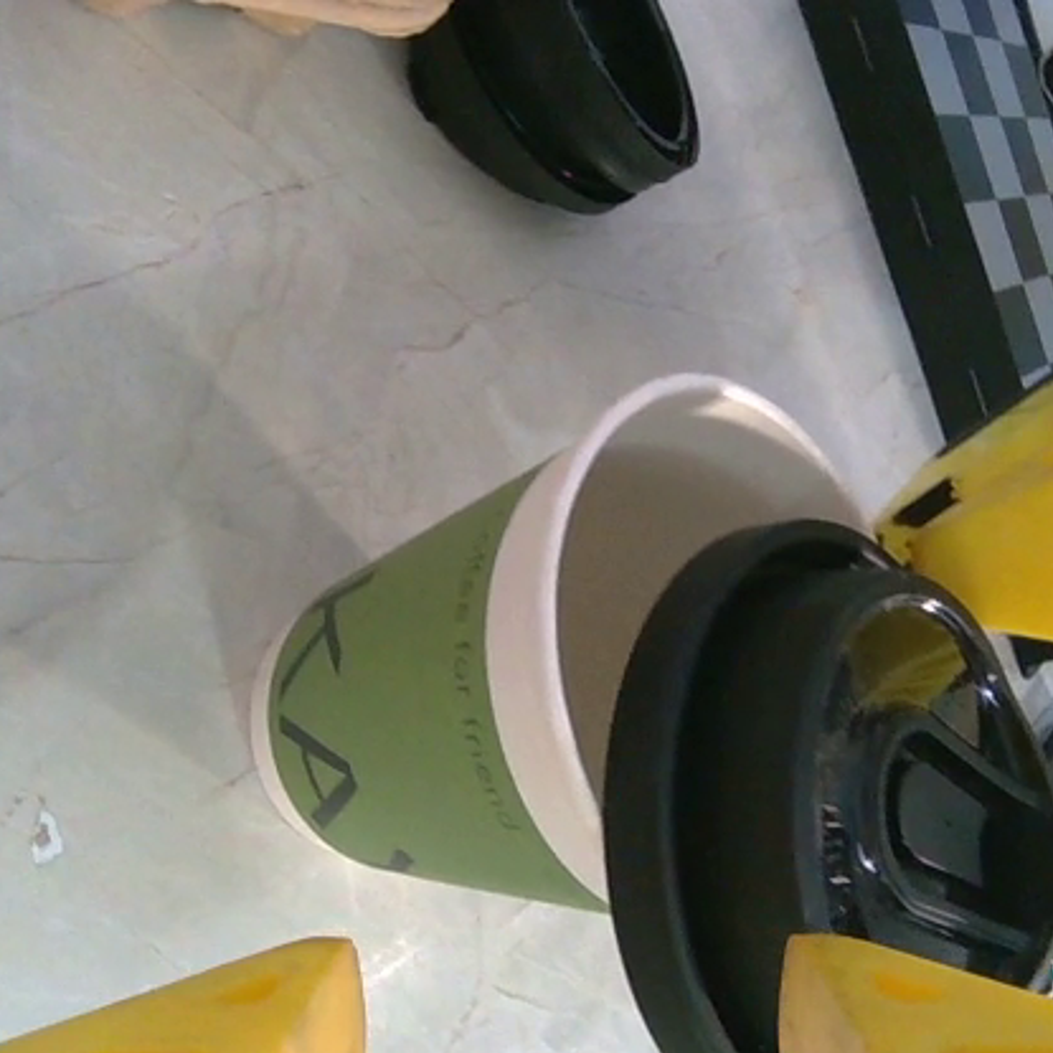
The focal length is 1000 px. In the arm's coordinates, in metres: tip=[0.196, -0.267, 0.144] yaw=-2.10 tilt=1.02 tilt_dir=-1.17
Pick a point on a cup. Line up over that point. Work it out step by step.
Cup: pixel (432, 716)
Spot straight below the gripper: (84, 956)
Error right in the picture: about 0.019 m
Error up in the picture: about 0.035 m
Picture right, in the arm's axes = (cos(yaw), sin(yaw)) = (cos(-2.10), sin(-2.10)) = (-0.505, -0.863)
Picture up, in the arm's axes = (-sin(yaw), cos(yaw)) = (0.863, -0.505)
Move = error right * picture right + error up * picture up = 0.019 * (-0.505, -0.863) + 0.035 * (0.863, -0.505) = (0.021, -0.034) m
Goal = tip + move = (0.196, -0.267) + (0.021, -0.034) = (0.217, -0.301) m
Distance to move = sqrt(0.021^2 + (-0.034)^2) = 0.040 m
Lined up before the move (within 0.02 m)? 0.040 >= 0.02, so no
